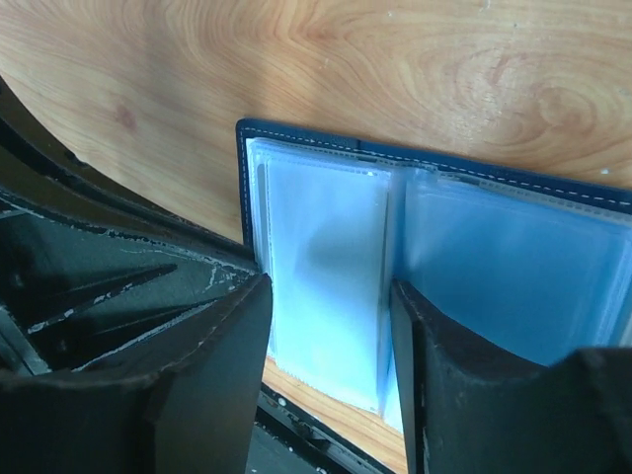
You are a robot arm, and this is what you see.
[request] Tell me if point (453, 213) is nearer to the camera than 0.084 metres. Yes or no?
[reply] No
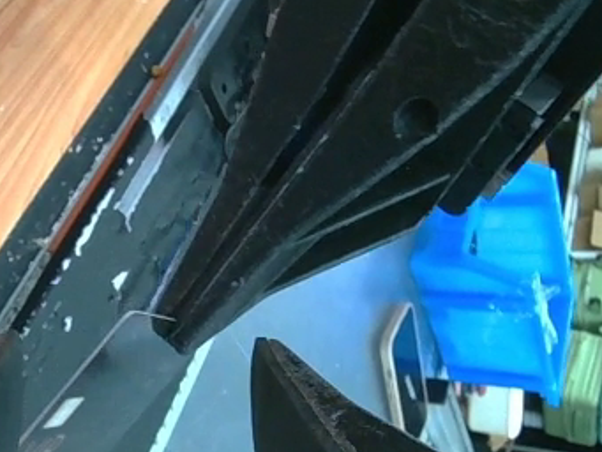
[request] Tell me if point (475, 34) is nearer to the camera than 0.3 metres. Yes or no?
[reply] Yes
